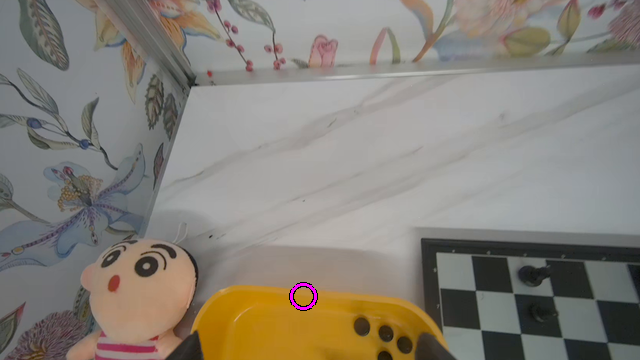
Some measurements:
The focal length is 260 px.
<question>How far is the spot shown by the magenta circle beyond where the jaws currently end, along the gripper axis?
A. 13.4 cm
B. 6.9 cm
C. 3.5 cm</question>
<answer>A</answer>
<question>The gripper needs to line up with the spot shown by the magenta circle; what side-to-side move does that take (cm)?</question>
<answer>0.4 cm left.</answer>
